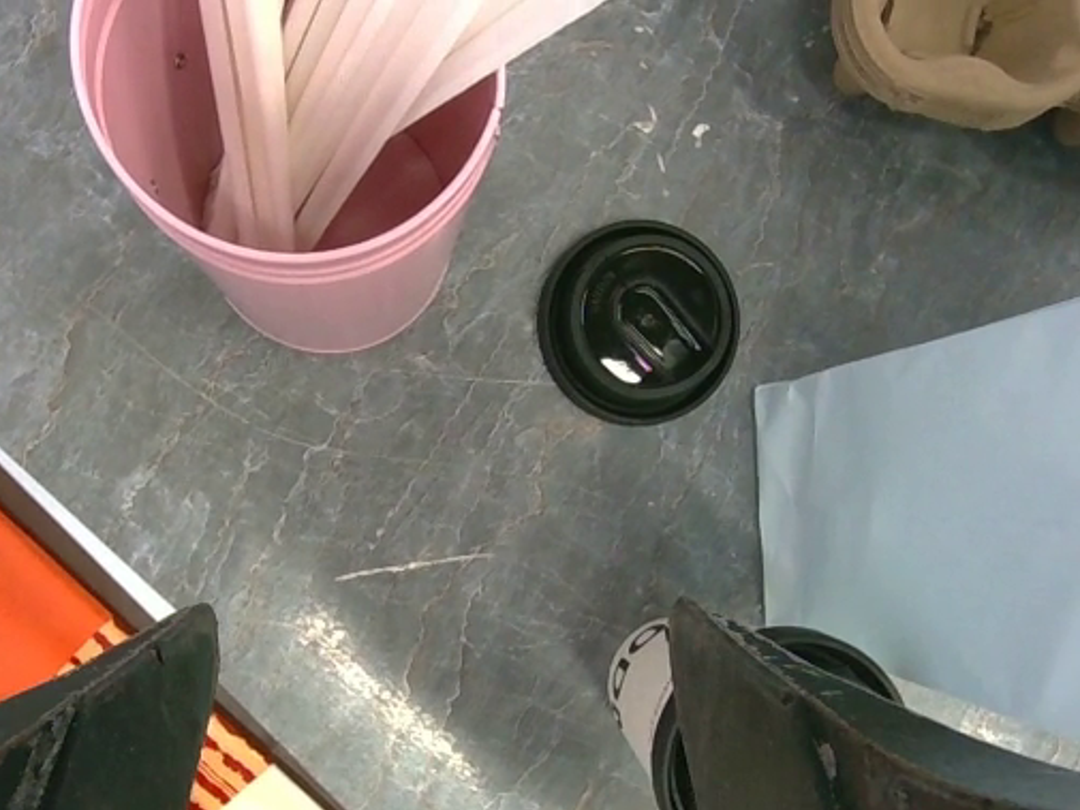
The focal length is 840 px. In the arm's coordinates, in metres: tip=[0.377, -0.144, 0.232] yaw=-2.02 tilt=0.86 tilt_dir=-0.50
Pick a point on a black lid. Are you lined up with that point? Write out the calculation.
Black lid: at (640, 302)
Spot straight below the gripper: (423, 545)
Offset right in the picture ≈ 0.093 m
Offset up in the picture ≈ 0.102 m
Picture right, in the arm's axes = (cos(yaw), sin(yaw)) = (cos(-2.02), sin(-2.02)) = (-0.434, -0.901)
Picture up, in the arm's axes = (-sin(yaw), cos(yaw)) = (0.901, -0.434)
Move = offset right × picture right + offset up × picture up = 0.093 × (-0.434, -0.901) + 0.102 × (0.901, -0.434) = (0.052, -0.128) m
Target = tip + move = (0.377, -0.144) + (0.052, -0.128) = (0.429, -0.272) m
Length of the move = √(0.052² + (-0.128)²) = 0.138 m
Lined up (within 0.02 m)? 0.138 ≥ 0.02, so no
